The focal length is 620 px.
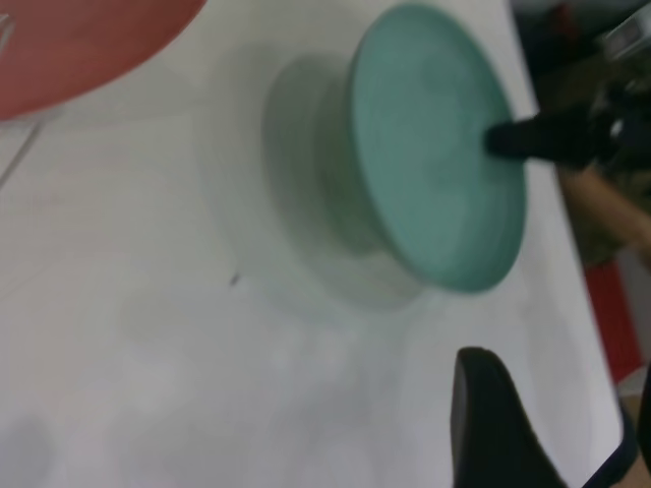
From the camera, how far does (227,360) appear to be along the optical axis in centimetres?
34.8

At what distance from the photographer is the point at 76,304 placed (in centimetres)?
29.5

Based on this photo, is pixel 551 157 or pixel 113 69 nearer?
pixel 113 69

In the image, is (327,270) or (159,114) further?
(327,270)

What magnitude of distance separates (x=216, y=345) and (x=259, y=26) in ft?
0.741

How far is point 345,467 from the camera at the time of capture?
392mm

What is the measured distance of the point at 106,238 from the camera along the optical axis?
314 mm

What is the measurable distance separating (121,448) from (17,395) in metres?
0.054

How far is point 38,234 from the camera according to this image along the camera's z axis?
0.290m

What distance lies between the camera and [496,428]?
93mm

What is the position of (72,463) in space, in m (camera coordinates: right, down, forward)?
(-0.114, 0.093, 0.276)

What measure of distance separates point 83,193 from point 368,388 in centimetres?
22.3

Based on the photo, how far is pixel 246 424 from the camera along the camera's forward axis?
1.137 ft

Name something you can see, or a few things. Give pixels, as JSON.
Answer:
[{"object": "plate", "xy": [427, 193]}]

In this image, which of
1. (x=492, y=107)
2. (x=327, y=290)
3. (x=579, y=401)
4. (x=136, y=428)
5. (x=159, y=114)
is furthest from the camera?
(x=579, y=401)

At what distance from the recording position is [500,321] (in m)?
0.577

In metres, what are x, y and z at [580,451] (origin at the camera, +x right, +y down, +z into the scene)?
(0.248, 0.202, 0.631)

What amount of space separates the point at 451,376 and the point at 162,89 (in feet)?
1.001
